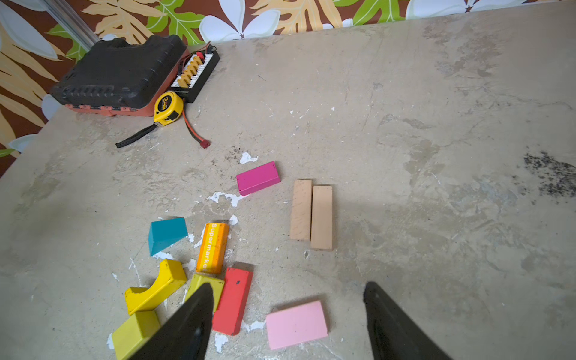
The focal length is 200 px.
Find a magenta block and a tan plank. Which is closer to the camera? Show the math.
Magenta block: at (259, 178), depth ≈ 29.2 cm
Tan plank: at (301, 220), depth ≈ 25.4 cm
Compare the depths: 25.4 < 29.2
Answer: tan plank
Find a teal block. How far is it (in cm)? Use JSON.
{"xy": [169, 231], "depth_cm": 27.9}
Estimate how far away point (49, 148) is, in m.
0.45
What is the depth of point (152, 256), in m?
0.28
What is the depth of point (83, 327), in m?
0.26
